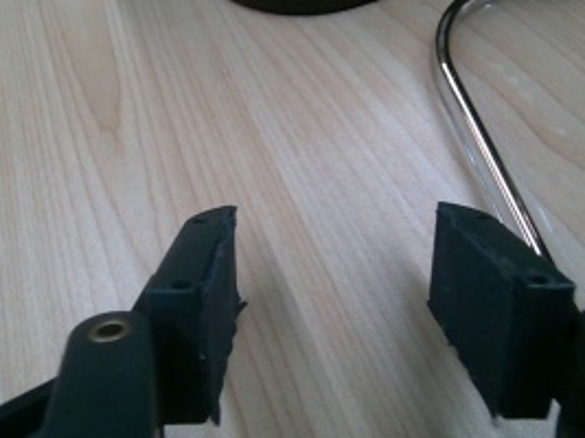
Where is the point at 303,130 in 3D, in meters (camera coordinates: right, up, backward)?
(0.003, 0.026, -0.136)

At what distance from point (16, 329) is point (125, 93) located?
0.076 meters

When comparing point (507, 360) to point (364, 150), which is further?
point (364, 150)

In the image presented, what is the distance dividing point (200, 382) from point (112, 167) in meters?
0.084

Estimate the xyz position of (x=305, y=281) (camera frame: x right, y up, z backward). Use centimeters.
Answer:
(0.3, -1.5, -11.3)

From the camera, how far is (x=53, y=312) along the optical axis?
0.113 metres

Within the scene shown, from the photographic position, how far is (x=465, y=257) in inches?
3.15

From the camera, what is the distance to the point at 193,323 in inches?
2.61

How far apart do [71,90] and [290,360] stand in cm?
11.0

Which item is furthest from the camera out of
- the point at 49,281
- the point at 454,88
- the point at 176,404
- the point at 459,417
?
the point at 454,88

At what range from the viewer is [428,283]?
4.36 inches

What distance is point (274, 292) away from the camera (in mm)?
112

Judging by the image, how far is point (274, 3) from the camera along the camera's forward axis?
0.524 ft

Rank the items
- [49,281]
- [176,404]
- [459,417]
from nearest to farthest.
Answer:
[176,404] → [459,417] → [49,281]

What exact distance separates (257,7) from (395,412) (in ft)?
0.443

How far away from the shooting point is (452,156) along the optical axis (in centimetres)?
12.9

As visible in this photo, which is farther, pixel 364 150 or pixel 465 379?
pixel 364 150

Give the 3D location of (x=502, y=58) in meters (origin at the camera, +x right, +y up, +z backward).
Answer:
(0.066, 0.050, -0.147)

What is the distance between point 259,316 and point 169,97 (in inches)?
3.02

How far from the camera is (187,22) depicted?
16.5cm

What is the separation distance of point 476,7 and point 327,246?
0.105 meters

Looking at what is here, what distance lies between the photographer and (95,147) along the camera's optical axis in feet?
0.452

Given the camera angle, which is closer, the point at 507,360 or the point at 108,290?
the point at 507,360
